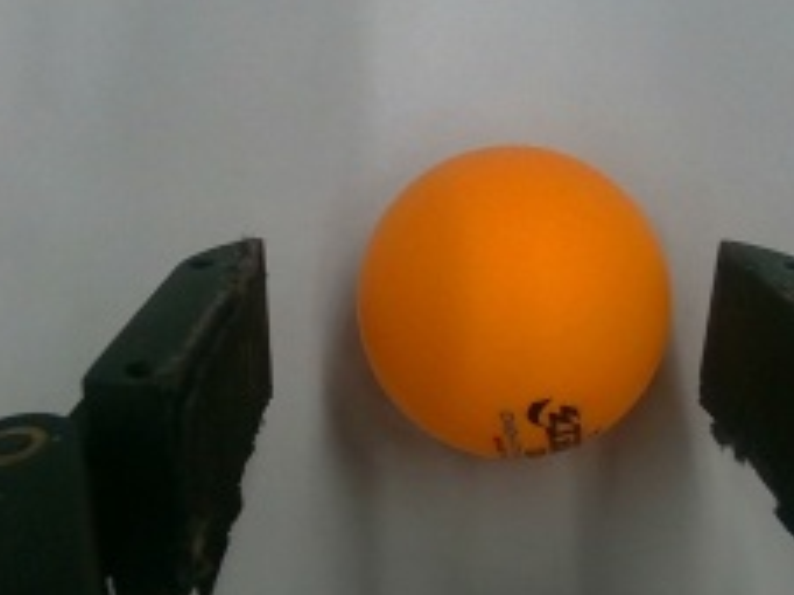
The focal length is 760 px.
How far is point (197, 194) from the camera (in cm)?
13.0
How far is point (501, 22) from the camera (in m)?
0.131
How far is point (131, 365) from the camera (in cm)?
6.7
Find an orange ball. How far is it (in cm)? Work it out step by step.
Position in the image: (512, 288)
Opposite edges: (358, 302), (669, 302)
Apparent size = 669 − 358 = 311 px
True size ≈ 3.9 cm
Distance = focal length × true size ÷ apparent size = 760 × 3.9 ÷ 311 = 9.5 cm
